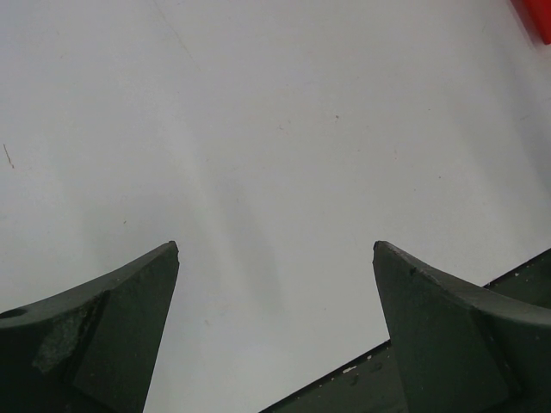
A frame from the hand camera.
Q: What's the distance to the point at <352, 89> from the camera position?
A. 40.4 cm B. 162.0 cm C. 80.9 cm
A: A
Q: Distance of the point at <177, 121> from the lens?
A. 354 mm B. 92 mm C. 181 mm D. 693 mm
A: A
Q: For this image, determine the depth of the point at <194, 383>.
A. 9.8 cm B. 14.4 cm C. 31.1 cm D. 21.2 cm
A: C
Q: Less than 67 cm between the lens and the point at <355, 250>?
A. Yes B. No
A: A
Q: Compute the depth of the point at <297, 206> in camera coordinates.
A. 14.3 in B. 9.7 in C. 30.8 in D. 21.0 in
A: A
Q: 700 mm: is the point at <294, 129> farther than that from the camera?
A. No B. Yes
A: A
